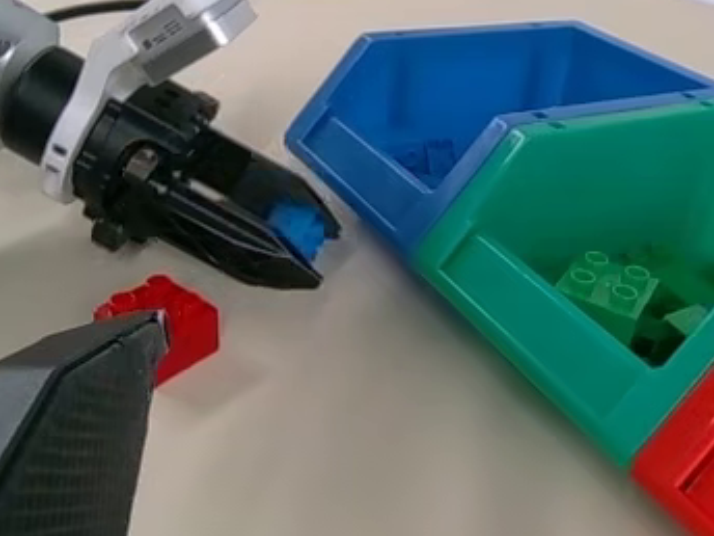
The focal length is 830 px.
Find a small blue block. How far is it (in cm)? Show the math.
Position in the image: (295, 223)
Endpoints: (278, 204), (320, 244)
Size in pixels = √((320 - 278)² + (244 - 204)²) = 58 px
Real size ≈ 2.5 cm
Depth = focal length · real size / size in pixels = 830 · 2.5 / 58 = 35.8 cm
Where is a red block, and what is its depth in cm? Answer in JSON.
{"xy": [189, 316], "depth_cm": 29.0}
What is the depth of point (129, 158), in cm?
31.7
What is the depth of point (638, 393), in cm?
24.6
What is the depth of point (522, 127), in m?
0.31
